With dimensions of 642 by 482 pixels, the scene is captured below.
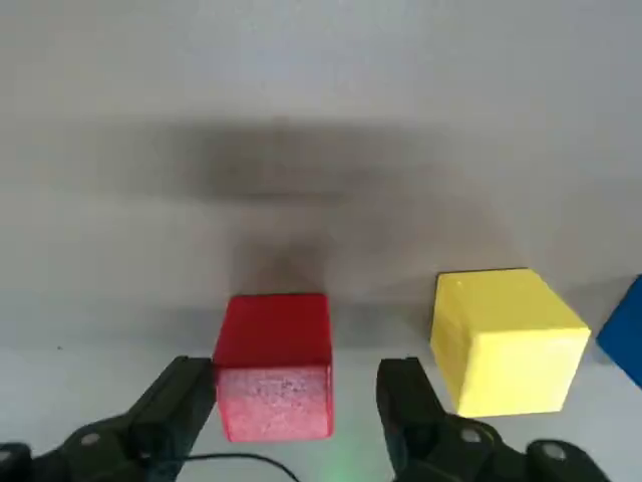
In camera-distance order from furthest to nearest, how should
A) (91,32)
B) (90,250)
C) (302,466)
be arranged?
1. (302,466)
2. (90,250)
3. (91,32)

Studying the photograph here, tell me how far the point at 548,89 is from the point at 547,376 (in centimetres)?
11.9

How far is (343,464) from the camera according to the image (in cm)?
26.0

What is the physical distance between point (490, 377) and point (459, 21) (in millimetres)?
141

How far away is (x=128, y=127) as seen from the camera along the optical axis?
0.508 ft

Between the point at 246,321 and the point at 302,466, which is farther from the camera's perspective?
the point at 302,466

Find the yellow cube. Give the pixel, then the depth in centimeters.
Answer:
[507,340], 15.3 centimeters

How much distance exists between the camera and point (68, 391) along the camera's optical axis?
0.712 feet

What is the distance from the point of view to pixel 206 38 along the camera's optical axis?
14.3cm

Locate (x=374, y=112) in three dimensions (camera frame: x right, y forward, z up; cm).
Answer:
(2.1, 15.8, 5.4)

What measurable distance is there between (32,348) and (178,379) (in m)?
0.134

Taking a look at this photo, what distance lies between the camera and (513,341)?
0.502 feet

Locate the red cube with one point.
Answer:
(276, 367)

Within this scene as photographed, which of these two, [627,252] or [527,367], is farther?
[627,252]

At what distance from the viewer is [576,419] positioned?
252 millimetres

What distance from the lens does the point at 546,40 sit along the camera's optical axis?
14.9 cm

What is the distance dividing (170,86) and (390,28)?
0.087 metres

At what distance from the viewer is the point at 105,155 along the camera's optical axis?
160mm

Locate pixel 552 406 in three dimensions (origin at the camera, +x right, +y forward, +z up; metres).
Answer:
(0.101, 0.171, -0.072)
